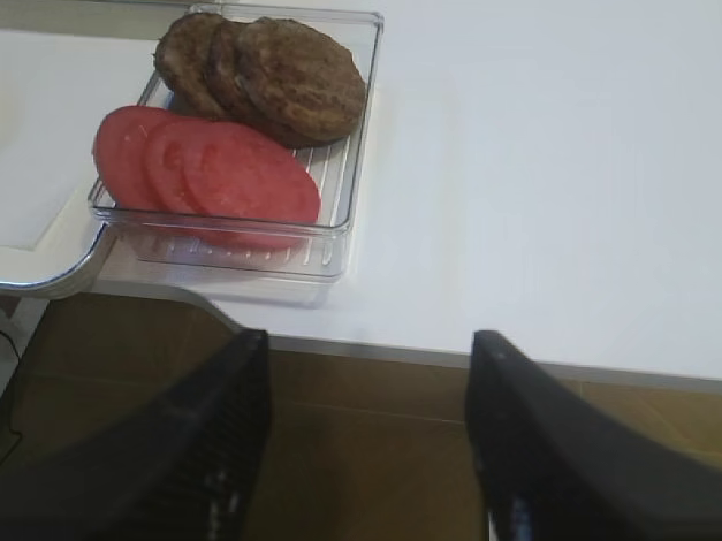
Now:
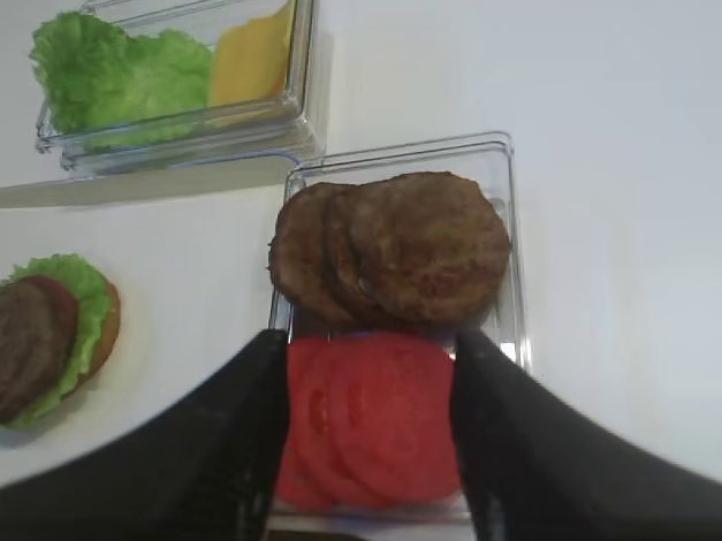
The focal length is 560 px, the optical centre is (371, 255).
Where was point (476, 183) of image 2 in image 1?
[349, 52]
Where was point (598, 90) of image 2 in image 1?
[454, 35]
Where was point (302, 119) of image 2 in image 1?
out of view
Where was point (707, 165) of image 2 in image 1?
[521, 89]
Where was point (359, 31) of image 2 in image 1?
out of view
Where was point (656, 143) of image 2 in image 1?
[489, 71]
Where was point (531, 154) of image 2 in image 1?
[396, 62]
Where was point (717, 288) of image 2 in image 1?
[514, 158]
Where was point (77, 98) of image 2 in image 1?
out of view
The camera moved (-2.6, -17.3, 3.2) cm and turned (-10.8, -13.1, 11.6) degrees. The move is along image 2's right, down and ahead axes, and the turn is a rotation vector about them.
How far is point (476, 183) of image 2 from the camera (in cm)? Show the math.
Match in image 1: (349, 52)
Lens distortion: small
With the camera's turn undone = (349, 52) rotated by (10.8, 13.1, -11.6) degrees = (425, -84)
Parallax in y = -84 − 183 = -267 px
Pixels from centre = -84 − 255 = -339 px
Depth = (focal length × move down − pixels from centre × move ahead) / parallax = (560 × (-17.3) − (-339) × 3.2) / (-267) = (-9688 − (-1084.8)) / (-267) = -8603.2 / (-267) = 32.2 cm
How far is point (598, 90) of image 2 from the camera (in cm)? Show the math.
Match in image 1: (454, 35)
Lens distortion: small
With the camera's turn undone = (454, 35) rotated by (10.8, 13.1, -11.6) degrees = (541, -145)
Parallax in y = -145 − 90 = -235 px
Pixels from centre = -145 − 255 = -400 px
Depth = (focal length × move down − pixels from centre × move ahead) / parallax = (560 × (-17.3) − (-400) × 3.2) / (-235) = (-9688 − (-1280)) / (-235) = -8408 / (-235) = 35.8 cm
